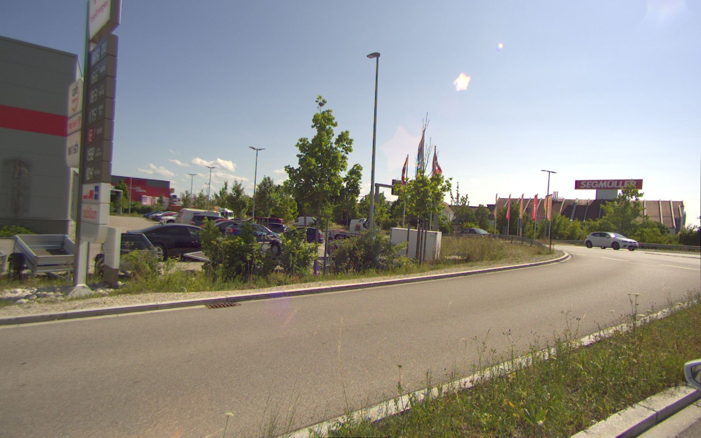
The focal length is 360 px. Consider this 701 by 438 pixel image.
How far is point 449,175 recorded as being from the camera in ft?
44.9

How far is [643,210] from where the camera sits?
52.0 metres

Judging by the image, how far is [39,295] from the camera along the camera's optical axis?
23.3 ft

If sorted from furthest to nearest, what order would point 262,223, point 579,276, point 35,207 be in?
point 262,223 → point 35,207 → point 579,276

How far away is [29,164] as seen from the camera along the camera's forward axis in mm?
17515

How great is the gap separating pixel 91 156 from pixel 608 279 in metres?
12.5

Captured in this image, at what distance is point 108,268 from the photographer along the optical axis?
27.4 feet

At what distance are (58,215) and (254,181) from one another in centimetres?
1461

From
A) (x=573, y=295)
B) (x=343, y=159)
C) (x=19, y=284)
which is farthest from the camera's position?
(x=343, y=159)

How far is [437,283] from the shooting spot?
827 centimetres

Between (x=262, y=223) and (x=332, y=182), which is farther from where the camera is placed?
(x=262, y=223)

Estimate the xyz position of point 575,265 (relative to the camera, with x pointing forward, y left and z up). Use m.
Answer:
(12.19, -7.53, -1.42)

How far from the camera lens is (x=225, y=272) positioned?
892 centimetres

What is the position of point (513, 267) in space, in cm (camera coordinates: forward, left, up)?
(1144, -510, -140)

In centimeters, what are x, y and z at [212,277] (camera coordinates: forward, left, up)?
(869, 340, -130)

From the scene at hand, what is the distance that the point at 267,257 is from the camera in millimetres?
10468

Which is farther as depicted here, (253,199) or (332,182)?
(253,199)

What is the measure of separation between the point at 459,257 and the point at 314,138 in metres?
8.93

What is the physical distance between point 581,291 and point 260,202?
26558 millimetres

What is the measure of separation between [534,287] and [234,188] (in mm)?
31669

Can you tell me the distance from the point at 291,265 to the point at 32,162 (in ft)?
55.2

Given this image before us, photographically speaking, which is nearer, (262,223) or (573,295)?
(573,295)

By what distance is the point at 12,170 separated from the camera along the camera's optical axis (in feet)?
56.4
